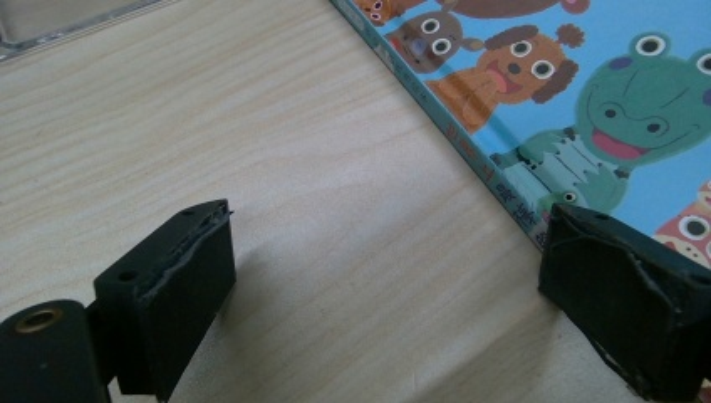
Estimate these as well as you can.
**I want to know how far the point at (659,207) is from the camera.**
9.5 cm

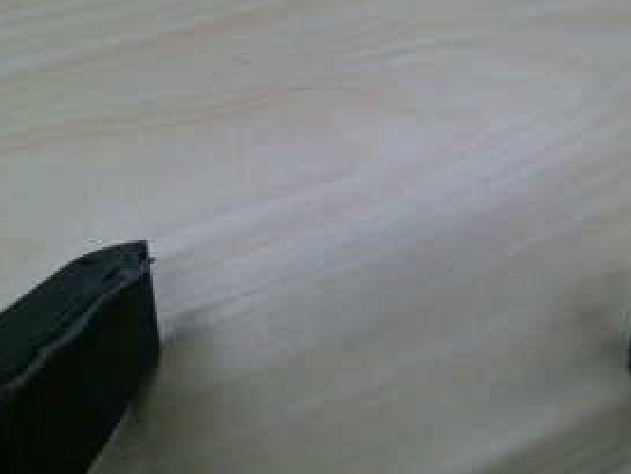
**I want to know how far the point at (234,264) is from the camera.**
11.1 cm

